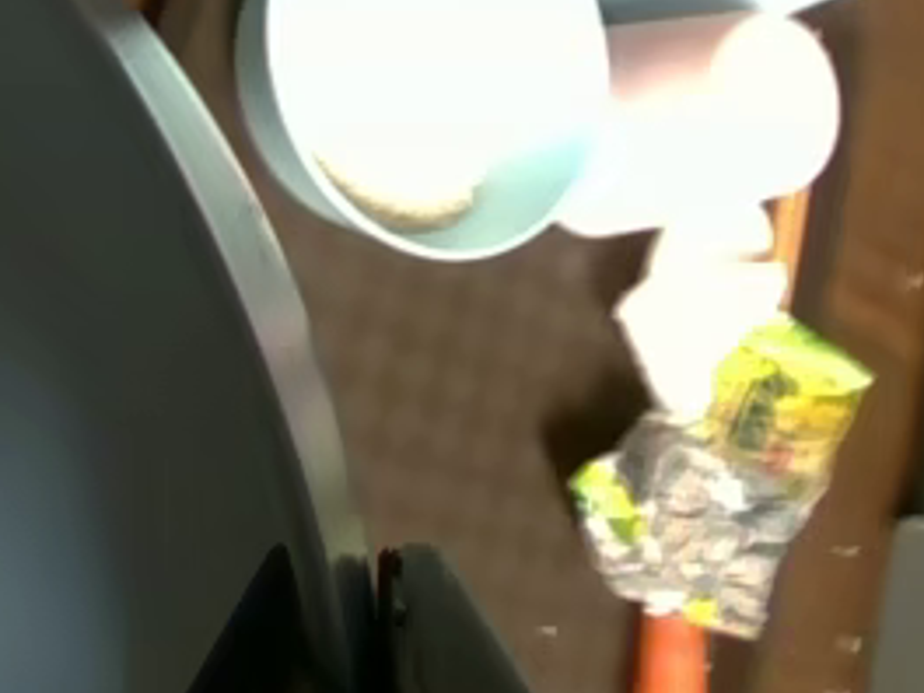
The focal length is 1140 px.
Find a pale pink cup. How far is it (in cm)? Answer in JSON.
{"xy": [722, 117], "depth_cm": 33.7}
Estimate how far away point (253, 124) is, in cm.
33.6
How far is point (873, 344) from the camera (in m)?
0.50
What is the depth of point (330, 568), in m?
0.08
